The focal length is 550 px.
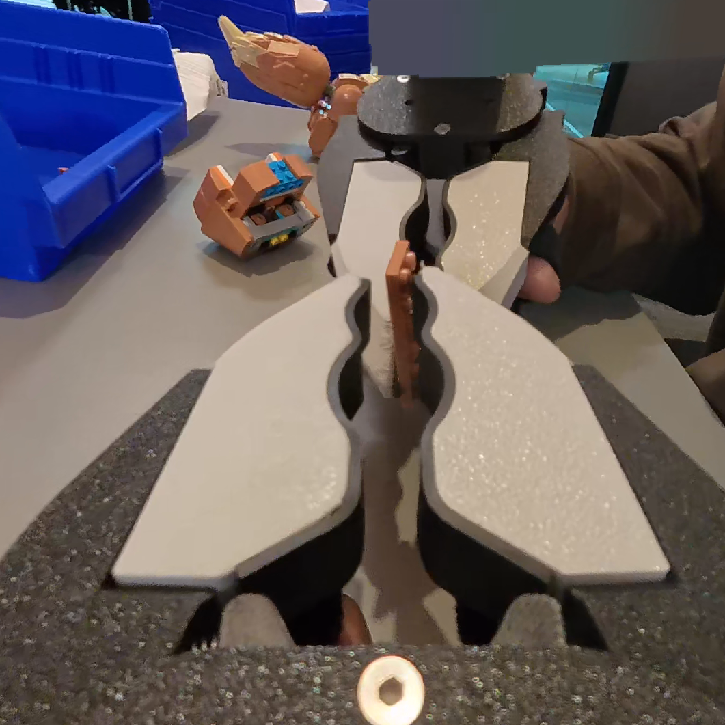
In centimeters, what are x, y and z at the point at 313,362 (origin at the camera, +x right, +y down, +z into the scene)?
(-0.8, -0.1, 9.7)

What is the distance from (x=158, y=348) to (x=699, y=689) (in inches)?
10.09

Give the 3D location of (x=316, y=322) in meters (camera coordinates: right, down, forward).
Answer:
(-0.009, -0.008, 0.107)

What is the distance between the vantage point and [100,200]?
310 millimetres

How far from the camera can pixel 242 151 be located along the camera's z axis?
0.500 meters

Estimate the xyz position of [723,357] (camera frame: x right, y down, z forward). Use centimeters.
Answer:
(19.2, -0.4, 28.2)

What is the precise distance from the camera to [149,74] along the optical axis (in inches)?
15.91

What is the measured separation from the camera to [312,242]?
37.5cm

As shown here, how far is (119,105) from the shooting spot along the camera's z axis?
41.5 centimetres

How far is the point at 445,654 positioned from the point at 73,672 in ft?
0.122

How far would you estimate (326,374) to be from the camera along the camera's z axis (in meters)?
0.094

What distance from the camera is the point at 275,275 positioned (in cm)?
33.4

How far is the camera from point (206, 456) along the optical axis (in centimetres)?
8.1

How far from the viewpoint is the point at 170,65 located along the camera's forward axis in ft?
1.312
